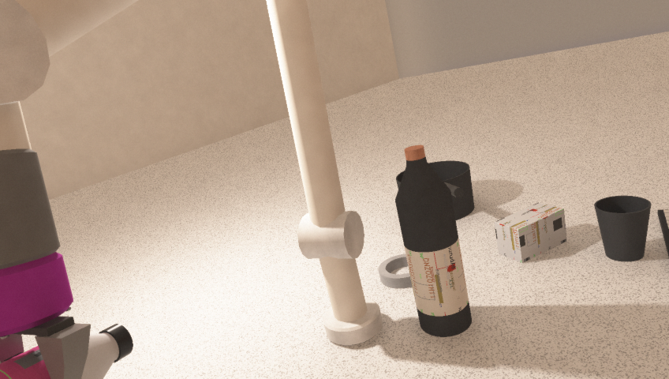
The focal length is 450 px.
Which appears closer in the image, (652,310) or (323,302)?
(652,310)

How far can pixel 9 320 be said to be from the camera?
300mm

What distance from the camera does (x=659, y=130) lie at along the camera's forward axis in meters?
1.479

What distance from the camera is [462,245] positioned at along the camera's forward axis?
1020 millimetres

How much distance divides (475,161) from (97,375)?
147.6cm

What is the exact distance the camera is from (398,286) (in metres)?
0.905

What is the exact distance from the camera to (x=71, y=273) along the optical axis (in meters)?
1.464

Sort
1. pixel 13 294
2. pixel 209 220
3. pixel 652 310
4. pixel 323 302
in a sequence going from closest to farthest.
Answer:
pixel 13 294 < pixel 652 310 < pixel 323 302 < pixel 209 220

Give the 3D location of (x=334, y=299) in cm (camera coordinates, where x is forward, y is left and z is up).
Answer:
(76.8, -0.1, -18.9)

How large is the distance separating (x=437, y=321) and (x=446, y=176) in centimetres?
65.6

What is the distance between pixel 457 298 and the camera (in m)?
0.714

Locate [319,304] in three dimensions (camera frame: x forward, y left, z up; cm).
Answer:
(91.9, 3.0, -23.6)

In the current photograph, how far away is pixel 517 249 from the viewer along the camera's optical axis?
88.8 cm

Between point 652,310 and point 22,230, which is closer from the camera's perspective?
point 22,230

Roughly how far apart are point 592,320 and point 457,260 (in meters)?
0.223

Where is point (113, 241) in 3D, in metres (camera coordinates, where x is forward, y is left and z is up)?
(1.715, 0.850, -0.199)

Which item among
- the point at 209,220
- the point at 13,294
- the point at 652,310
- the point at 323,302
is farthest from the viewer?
the point at 209,220

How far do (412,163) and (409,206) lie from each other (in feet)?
0.213

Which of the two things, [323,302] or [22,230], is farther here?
[323,302]

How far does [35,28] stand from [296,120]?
41.2 centimetres

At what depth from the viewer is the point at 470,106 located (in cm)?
275.7

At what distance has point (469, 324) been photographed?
2.426ft

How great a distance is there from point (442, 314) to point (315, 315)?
0.894ft
